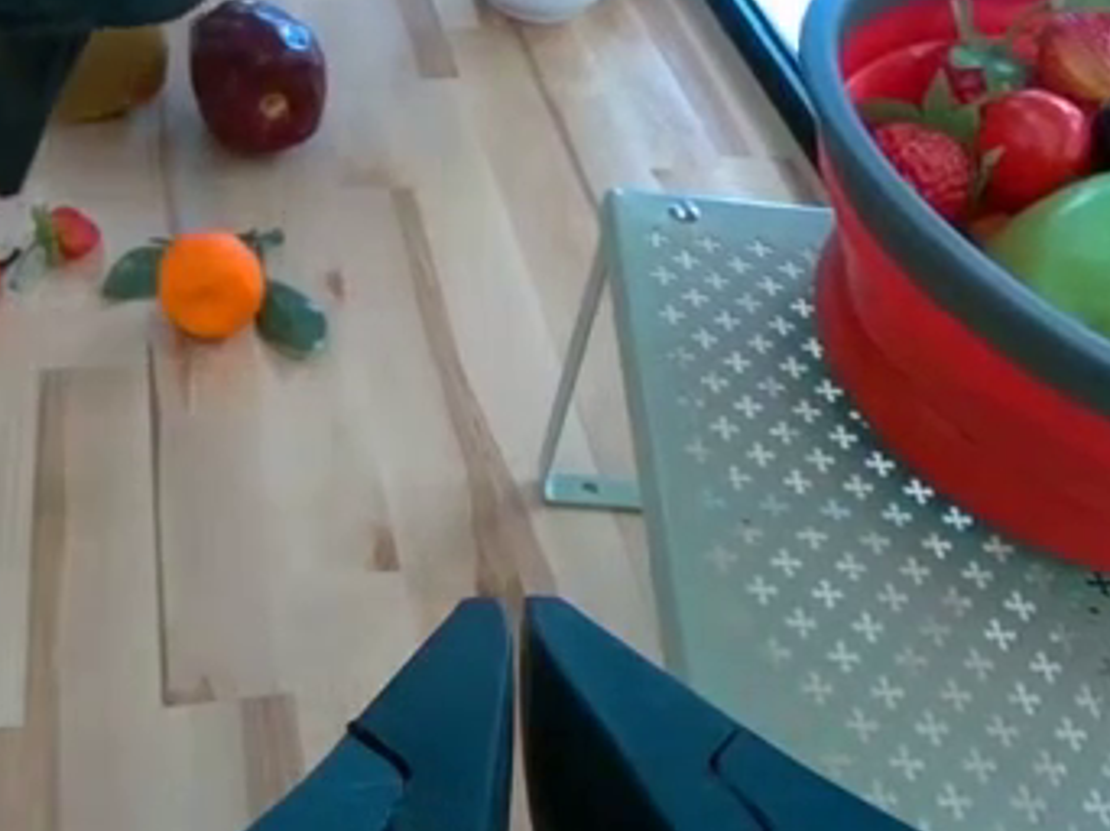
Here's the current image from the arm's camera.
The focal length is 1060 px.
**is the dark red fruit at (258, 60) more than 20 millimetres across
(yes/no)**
yes

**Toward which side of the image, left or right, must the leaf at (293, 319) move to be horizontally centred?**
right

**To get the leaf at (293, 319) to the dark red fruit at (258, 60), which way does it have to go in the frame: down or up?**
up

